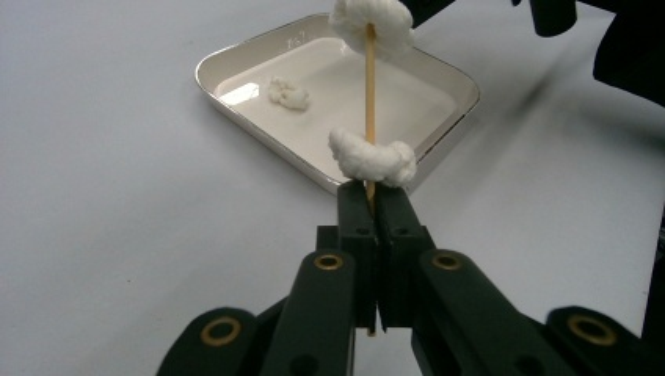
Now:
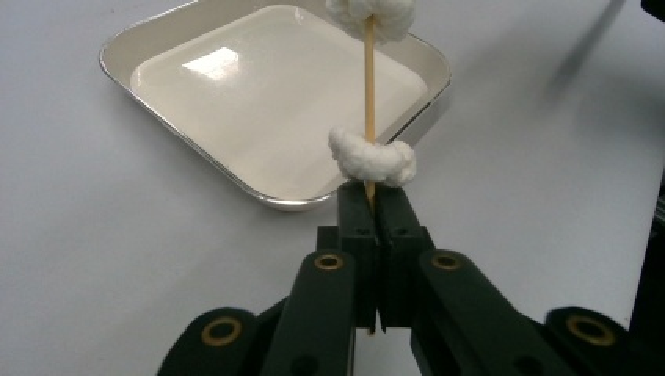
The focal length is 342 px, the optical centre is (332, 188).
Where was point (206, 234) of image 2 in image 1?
[285, 215]
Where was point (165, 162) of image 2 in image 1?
[247, 159]
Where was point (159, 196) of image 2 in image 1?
[245, 185]
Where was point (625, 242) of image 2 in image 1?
[633, 236]
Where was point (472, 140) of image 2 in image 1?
[497, 150]
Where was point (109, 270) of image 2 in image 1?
[212, 238]
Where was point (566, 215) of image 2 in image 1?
[581, 213]
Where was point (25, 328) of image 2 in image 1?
[155, 276]
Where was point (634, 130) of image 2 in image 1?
[637, 147]
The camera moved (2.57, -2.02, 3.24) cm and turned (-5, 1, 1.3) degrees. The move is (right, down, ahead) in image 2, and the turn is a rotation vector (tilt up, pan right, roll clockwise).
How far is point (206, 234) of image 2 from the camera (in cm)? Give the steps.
Match in image 1: (285, 215)
Lens distortion: small
Without the rotation = (285, 215) rotated by (5, -1, -1.3) degrees = (279, 186)
Disparity in x = 279 - 206 = 73 px
Pixels from centre = 279 - 332 = -53 px
Depth = (focal length * move right - pixels from centre * move ahead) / disparity = (342 * 2.57 - (-53) * 3.24) / 73 = (878.94 - (-171.72)) / 73 = 1050.66 / 73 = 14.4 cm
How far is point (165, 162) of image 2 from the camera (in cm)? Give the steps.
Match in image 1: (247, 159)
Lens distortion: small
Without the rotation = (247, 159) rotated by (5, -1, -1.3) degrees = (239, 130)
Disparity in x = 239 - 165 = 74 px
Pixels from centre = 239 - 332 = -93 px
Depth = (focal length * move right - pixels from centre * move ahead) / disparity = (342 * 2.57 - (-93) * 3.24) / 74 = (878.94 - (-301.32)) / 74 = 1180.26 / 74 = 15.9 cm
